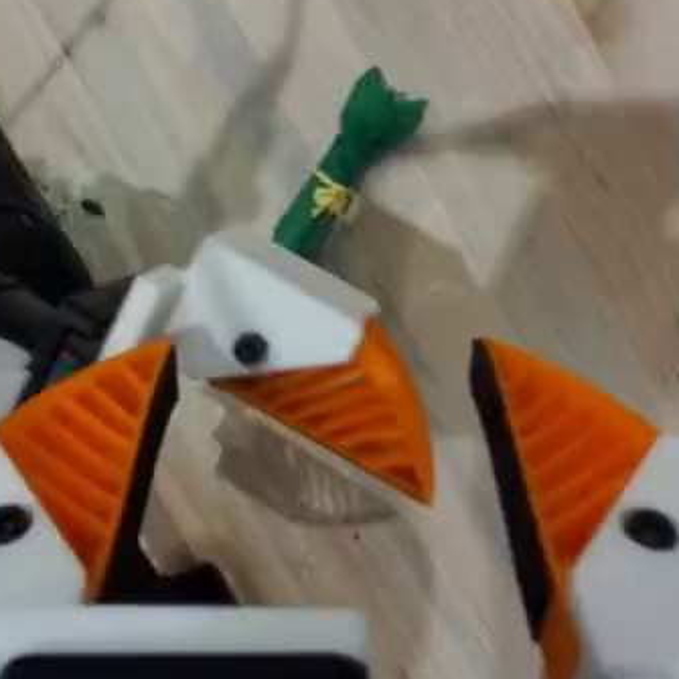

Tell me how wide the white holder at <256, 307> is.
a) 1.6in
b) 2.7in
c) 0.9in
a)
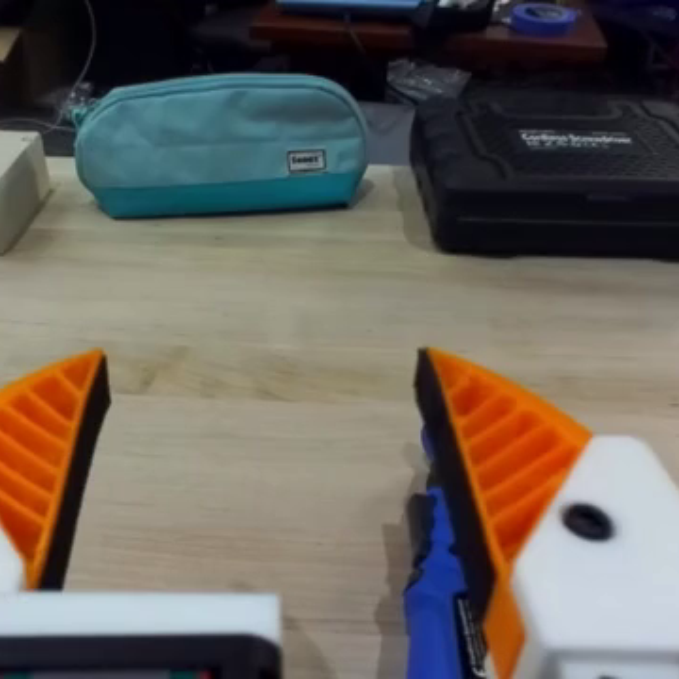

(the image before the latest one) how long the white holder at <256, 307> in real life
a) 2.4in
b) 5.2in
a)
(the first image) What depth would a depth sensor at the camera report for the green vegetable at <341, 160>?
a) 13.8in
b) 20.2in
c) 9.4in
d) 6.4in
a)
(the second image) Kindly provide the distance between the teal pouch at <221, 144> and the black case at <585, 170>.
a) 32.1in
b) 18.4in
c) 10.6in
c)
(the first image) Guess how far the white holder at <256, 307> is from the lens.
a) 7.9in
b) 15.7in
a)
